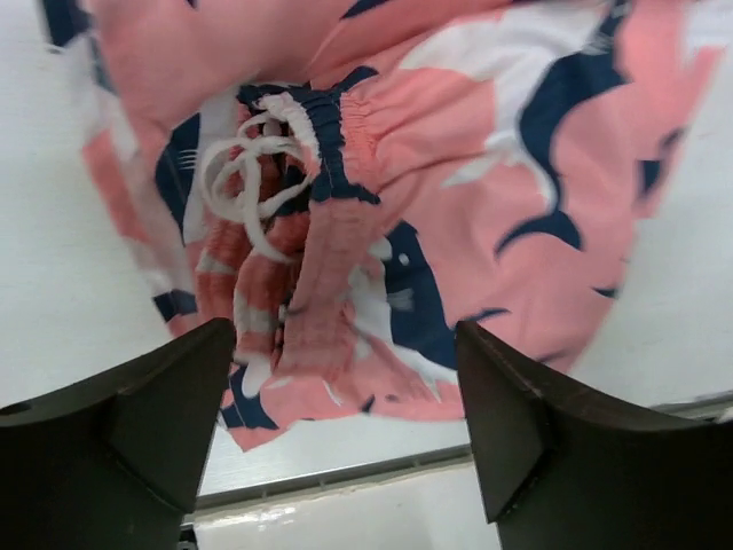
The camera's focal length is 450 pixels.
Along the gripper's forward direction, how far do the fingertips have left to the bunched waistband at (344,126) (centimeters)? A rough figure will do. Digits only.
6
